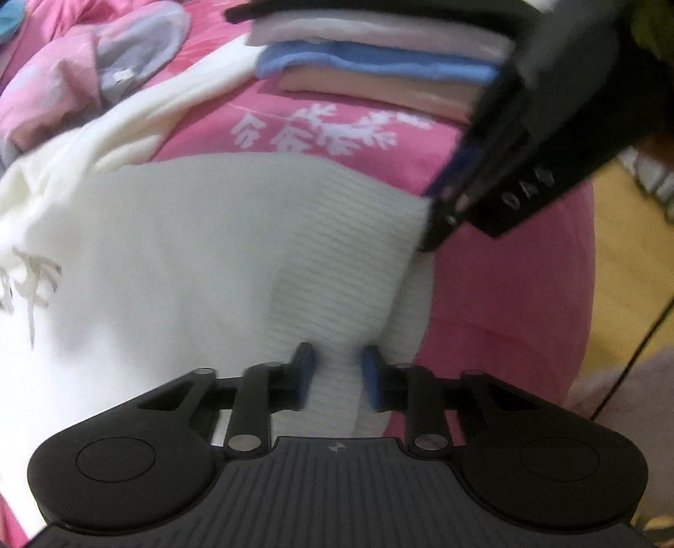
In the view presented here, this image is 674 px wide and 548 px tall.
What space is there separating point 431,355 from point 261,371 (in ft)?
0.322

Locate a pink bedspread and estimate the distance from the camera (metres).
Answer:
[485,274], 0.171 metres

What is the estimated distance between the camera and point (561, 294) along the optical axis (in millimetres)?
161

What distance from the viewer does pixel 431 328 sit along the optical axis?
167mm

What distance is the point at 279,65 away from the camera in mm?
219

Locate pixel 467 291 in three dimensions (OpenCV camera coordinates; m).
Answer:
(0.074, 0.008, 0.170)

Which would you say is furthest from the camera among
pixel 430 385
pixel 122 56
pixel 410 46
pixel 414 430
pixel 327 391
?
pixel 122 56

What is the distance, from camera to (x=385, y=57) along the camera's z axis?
7.70 inches

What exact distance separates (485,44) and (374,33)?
80mm

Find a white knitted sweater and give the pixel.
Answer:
(169, 253)

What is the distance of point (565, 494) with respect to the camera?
0.127 ft

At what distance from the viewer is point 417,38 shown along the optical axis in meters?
0.169

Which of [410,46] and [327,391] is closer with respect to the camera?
[327,391]

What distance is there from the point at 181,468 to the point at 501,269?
183mm

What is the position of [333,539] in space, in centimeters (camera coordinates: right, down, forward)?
(-0.1, 4.3, 3.8)

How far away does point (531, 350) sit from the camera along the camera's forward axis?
0.152 meters

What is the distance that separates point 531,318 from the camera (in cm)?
15.8

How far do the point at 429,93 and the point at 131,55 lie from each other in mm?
497

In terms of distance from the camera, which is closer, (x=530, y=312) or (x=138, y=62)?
(x=530, y=312)
